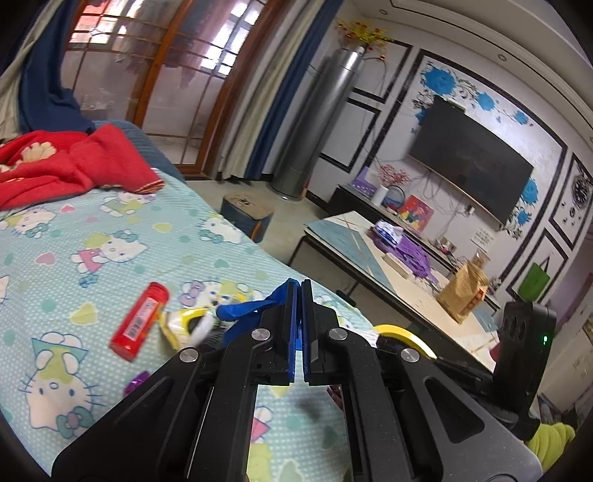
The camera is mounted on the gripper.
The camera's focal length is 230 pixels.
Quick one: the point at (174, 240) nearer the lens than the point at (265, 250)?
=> yes
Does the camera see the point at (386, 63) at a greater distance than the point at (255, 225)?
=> yes
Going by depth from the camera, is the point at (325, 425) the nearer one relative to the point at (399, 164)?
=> yes
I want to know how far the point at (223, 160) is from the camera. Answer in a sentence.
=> It's 6.6 feet away.
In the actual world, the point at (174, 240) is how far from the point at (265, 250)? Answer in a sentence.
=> It's about 3.8 feet.
